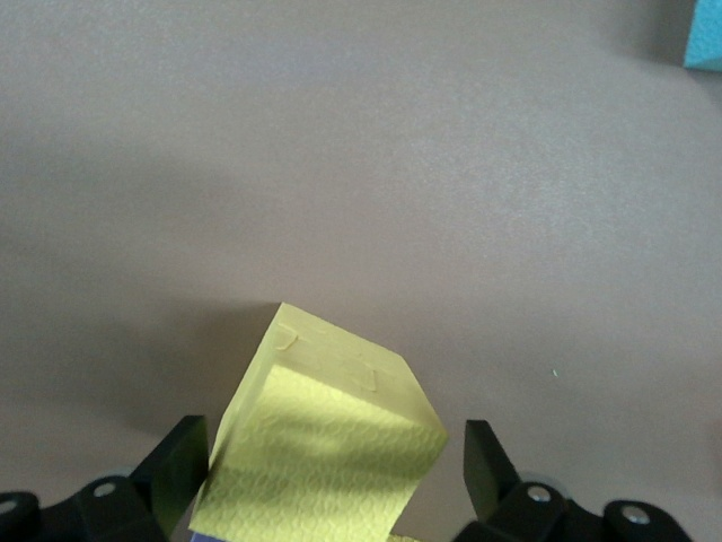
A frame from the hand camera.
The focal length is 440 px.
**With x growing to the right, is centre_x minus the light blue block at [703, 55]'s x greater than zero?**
no

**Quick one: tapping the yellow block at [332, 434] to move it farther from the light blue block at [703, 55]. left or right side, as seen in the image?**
right

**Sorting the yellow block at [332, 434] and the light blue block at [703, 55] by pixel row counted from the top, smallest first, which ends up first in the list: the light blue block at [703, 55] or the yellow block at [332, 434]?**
the light blue block

